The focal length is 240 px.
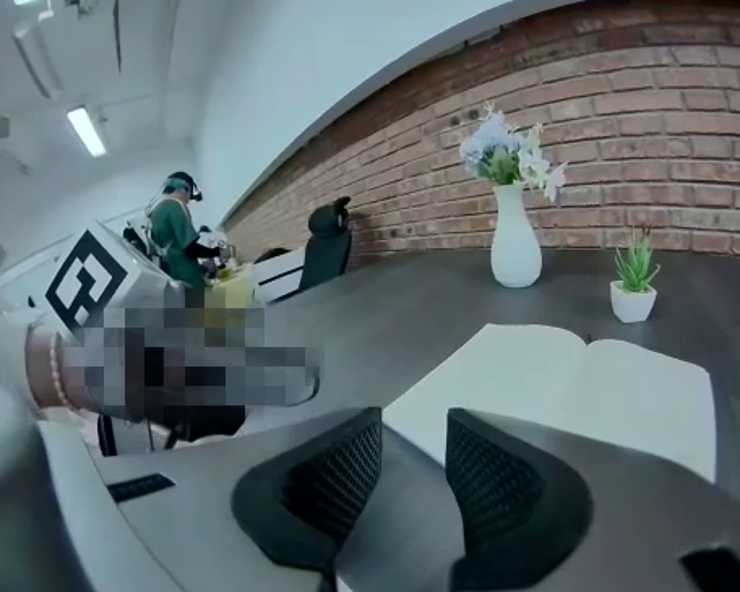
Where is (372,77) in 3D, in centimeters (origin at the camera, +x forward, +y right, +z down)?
(68.9, -2.1, -76.1)

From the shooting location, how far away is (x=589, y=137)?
408 millimetres

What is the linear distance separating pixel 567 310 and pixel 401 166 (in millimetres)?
828

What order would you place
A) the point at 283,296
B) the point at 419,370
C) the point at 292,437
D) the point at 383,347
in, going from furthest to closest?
1. the point at 283,296
2. the point at 383,347
3. the point at 419,370
4. the point at 292,437

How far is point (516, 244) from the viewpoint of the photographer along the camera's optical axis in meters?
0.41

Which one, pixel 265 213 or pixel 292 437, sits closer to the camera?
pixel 292 437

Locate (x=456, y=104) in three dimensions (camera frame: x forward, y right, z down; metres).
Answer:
(0.640, 0.261, -0.629)

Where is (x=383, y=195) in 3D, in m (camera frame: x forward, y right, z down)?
(1.036, 0.052, -0.444)

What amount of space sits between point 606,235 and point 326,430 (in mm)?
784

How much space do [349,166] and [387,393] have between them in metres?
1.13

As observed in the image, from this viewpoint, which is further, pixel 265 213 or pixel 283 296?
pixel 265 213

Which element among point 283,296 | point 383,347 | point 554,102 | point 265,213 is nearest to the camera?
point 383,347

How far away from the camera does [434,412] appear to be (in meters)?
0.22

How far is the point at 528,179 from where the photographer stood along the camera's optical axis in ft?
1.06

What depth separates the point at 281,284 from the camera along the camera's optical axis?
57.37 inches

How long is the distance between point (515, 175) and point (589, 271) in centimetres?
28.1

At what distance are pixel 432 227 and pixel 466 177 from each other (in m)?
0.24

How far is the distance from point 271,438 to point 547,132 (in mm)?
823

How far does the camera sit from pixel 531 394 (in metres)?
0.20

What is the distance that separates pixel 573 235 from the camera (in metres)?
0.54

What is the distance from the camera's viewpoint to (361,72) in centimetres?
71.0

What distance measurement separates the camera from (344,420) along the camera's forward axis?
9.7 cm

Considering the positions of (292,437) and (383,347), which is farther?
(383,347)
